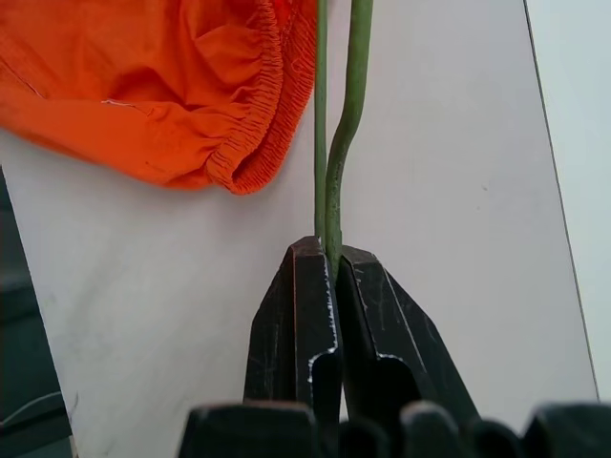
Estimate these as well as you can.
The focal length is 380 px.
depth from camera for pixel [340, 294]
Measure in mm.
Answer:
75 millimeters from the camera.
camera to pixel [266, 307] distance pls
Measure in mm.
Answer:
Somewhere near 69 millimeters.
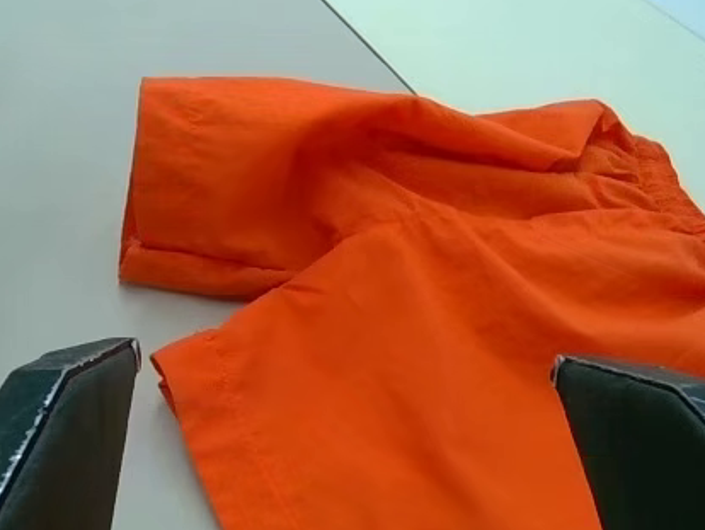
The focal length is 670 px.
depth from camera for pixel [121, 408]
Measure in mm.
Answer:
92 millimeters from the camera.
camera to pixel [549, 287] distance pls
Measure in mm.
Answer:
Somewhere near 314 millimeters.
